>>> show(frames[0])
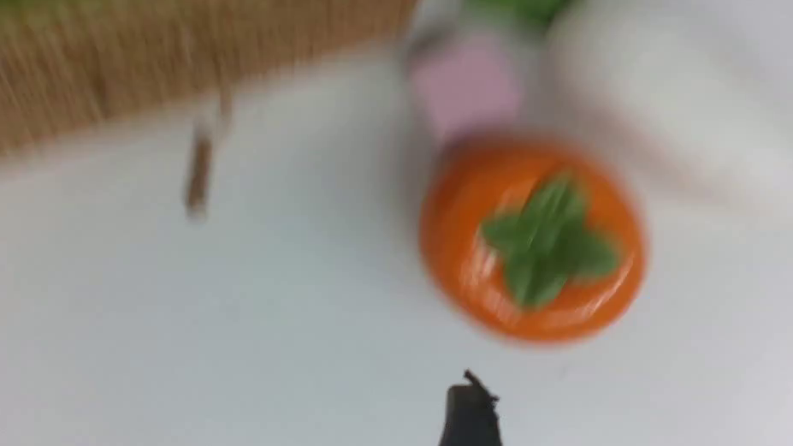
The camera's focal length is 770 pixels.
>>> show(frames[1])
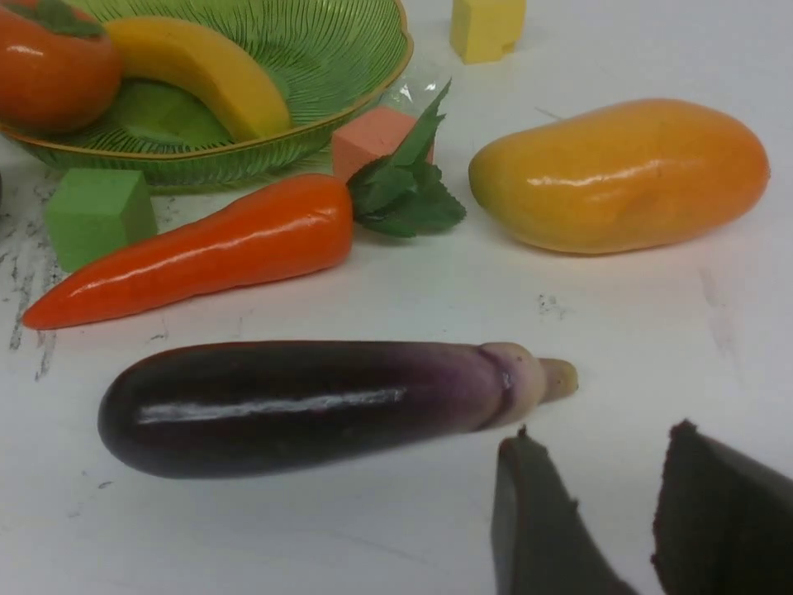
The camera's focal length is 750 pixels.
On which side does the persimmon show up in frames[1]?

Left.

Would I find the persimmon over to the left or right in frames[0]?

Right.

